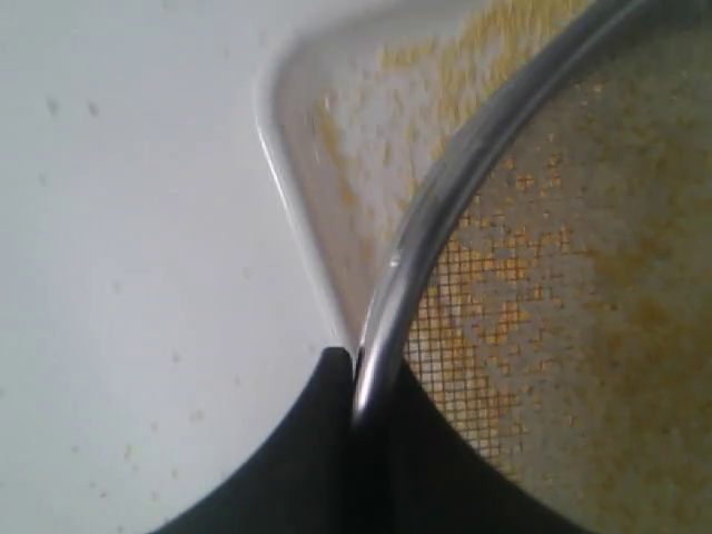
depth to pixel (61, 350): 8.0 inches
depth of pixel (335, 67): 7.8 inches
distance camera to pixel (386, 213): 8.1 inches
